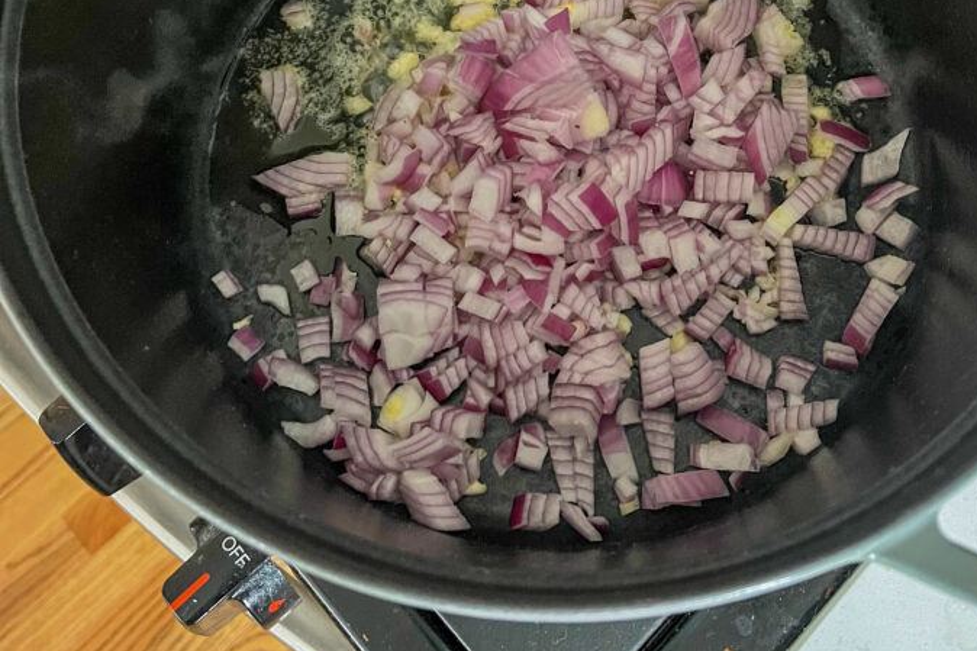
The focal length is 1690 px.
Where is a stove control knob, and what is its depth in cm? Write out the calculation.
Location: (228, 583)
Edge pixels: (171, 574), (299, 595)
Apparent size = √((299 - 171)² + (595 - 574)²) = 130 px
True size ≈ 4.0 cm
Depth = focal length · true size / apparent size = 1690 · 4.0 / 130 = 52.0 cm
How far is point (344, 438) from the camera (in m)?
0.583
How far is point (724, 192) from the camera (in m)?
0.622
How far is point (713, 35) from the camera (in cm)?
65.7
